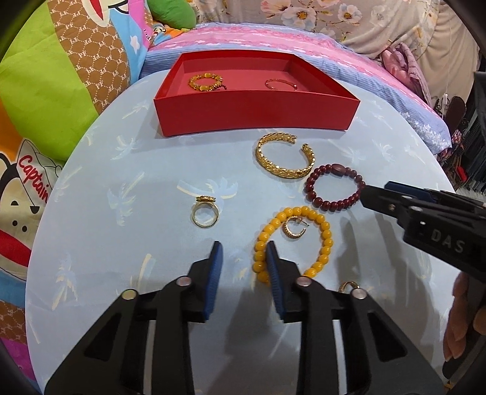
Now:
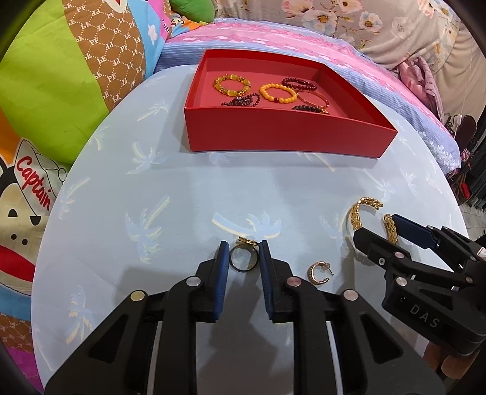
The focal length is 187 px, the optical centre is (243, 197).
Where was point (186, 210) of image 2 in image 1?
[156, 180]
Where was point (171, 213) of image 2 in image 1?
[144, 184]
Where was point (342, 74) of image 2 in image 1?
[314, 63]
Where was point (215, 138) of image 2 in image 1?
[183, 122]
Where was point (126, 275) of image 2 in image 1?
[105, 238]
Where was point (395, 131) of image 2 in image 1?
[358, 101]
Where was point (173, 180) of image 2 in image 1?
[148, 159]
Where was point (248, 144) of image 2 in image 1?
[212, 125]
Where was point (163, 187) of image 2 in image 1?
[140, 165]
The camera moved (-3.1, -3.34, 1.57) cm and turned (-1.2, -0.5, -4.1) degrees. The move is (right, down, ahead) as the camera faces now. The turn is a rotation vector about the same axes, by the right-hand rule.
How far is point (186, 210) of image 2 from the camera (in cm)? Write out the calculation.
Match in image 1: (156, 180)
Lens distortion: too large to triangulate
Depth: about 14.1 cm
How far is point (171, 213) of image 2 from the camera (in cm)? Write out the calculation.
Match in image 1: (144, 184)
Lens distortion: too large to triangulate
Depth: about 13.8 cm
